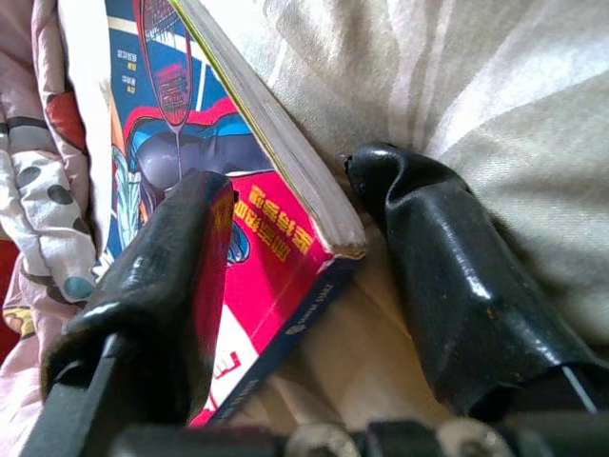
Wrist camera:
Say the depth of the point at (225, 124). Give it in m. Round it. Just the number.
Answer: 0.12
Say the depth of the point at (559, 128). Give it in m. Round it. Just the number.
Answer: 0.06
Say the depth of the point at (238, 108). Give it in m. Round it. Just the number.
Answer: 0.11
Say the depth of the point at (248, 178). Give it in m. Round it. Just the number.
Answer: 0.11
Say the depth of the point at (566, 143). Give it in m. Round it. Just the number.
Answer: 0.06
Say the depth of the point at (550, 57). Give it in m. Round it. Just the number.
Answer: 0.06
